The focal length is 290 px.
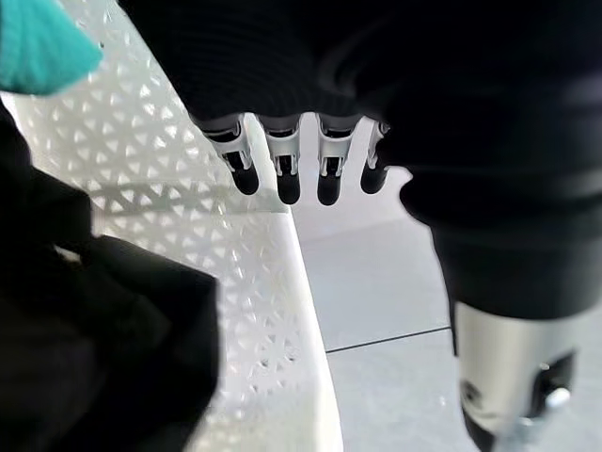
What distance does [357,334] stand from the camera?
0.475m

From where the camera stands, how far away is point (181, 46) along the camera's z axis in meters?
0.064

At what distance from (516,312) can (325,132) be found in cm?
9.3

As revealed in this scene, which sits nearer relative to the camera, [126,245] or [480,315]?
[480,315]

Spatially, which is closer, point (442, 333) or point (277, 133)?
point (277, 133)

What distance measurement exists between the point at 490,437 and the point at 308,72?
9.5 centimetres

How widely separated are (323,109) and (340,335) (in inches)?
17.44

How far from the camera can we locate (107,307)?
0.090 meters

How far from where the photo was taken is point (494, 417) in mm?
67

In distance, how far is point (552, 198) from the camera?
0.157 ft

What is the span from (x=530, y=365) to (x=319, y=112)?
76 millimetres

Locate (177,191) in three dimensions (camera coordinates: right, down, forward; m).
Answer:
(-0.070, -0.028, 0.160)

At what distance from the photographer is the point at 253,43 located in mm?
62

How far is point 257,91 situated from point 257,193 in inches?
3.47

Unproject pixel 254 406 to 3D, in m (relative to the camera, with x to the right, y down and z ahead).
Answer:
(-0.025, 0.078, 0.142)

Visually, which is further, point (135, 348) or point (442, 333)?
point (442, 333)

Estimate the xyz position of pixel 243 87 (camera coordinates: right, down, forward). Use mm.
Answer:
(-16, -40, 75)

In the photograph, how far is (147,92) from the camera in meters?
0.152

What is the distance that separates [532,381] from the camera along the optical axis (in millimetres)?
61

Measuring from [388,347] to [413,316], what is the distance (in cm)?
6.4

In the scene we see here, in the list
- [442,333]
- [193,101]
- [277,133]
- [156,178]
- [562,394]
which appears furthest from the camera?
[442,333]

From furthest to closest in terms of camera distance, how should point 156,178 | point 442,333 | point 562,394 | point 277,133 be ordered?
point 442,333, point 156,178, point 277,133, point 562,394

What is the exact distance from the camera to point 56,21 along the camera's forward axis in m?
0.115
